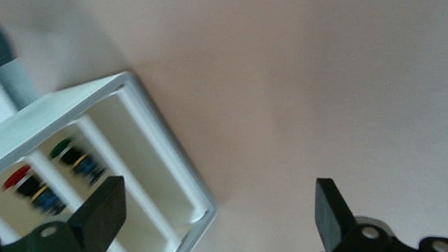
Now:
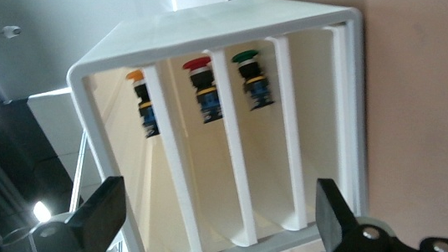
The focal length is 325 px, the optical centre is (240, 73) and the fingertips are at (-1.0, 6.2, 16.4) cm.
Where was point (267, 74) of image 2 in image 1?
[87, 150]
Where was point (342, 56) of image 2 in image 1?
[135, 106]
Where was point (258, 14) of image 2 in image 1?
[54, 108]
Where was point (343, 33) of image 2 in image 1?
[127, 90]
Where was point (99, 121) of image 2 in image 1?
out of view
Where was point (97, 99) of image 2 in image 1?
out of view
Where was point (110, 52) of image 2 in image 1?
out of view
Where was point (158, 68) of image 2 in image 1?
out of view
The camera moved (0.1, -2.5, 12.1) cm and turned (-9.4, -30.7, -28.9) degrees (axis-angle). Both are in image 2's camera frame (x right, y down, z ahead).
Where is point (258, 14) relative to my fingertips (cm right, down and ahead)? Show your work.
Same point in image 1: (54, 108)
Lens distortion: small
Corrected for the turn = (54, 108) rotated by (9.4, 30.7, 28.9) degrees = (256, 12)
Shift in x = 256 - 258 = -2 px, too small to triangulate
Estimated depth ≈ 38.9 cm
Right of the camera = (x - centre x) × depth / focal length = (258 - 240) × 38.9 / 325 = 2.2 cm
Down from the camera = (y - centre y) × depth / focal length = (14 - 73) × 38.9 / 325 = -7.1 cm
From the fingertips = (right, down, depth) - fingertips = (2.2, -7.1, 38.9) - (-1.0, 6.2, 16.4) = (3.2, -13.3, 22.5) cm
If I closed now, would that point be between the fingertips? no
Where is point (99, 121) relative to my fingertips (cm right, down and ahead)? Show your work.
Same point in image 1: out of view, so can't triangulate
Estimated depth ≈ 30.9 cm
Right of the camera ≈ -13.6 cm
Down from the camera ≈ 4.7 cm
From the fingertips = (right, down, depth) - fingertips = (-13.6, 4.7, 30.9) - (-1.0, 6.2, 16.4) = (-12.6, -1.5, 14.5) cm
If I closed now, would that point be between the fingertips? no
